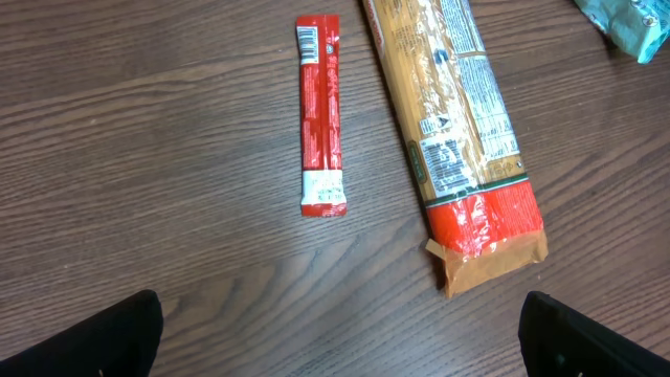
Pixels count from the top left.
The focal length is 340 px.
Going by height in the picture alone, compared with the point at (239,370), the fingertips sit higher.
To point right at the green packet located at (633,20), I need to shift 9.9 in to the right and 3.0 in up.
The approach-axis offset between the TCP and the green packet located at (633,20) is 9.8 in.
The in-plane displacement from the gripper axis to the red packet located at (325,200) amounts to 0.3 in to the left and 1.8 in down.
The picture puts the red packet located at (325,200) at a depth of 9.9 in.
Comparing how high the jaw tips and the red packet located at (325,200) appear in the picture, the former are lower.
